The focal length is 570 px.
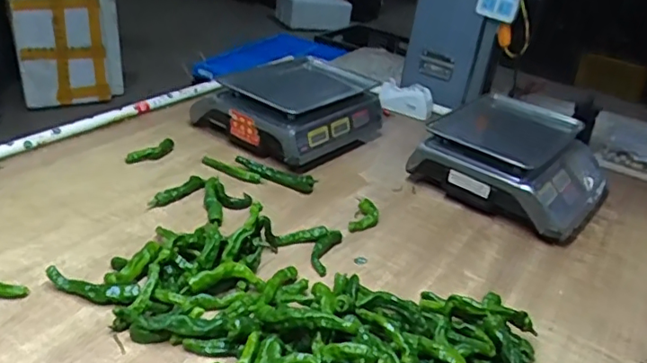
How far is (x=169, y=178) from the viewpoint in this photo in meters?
1.132

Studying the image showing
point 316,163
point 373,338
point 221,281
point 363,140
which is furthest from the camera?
point 363,140

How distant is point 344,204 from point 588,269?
453mm

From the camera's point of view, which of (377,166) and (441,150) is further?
(377,166)

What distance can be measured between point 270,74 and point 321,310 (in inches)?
36.87

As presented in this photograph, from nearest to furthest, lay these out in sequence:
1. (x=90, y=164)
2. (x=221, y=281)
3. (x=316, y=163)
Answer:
(x=221, y=281)
(x=90, y=164)
(x=316, y=163)

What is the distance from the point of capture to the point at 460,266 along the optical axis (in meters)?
0.974

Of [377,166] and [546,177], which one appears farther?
[377,166]

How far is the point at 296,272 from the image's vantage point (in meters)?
0.876

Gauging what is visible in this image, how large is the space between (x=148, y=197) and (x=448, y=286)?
0.558 m

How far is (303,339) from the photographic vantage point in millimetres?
708

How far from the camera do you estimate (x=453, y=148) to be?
1.167 metres

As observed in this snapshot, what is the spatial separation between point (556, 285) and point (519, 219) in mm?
184

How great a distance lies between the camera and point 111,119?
1.340 metres

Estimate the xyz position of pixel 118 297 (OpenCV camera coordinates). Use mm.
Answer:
(-280, 159, 779)

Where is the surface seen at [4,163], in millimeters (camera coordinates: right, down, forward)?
(-619, -34, 1105)

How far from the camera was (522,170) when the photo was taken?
1.088 metres

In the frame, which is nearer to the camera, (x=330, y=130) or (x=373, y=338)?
(x=373, y=338)

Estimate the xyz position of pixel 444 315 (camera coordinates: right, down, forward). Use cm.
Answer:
(17.3, 19.3, 81.9)

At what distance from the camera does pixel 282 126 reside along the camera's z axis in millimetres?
1190

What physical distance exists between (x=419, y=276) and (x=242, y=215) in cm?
32.5

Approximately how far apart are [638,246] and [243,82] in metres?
1.026

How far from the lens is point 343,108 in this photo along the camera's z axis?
1323 mm
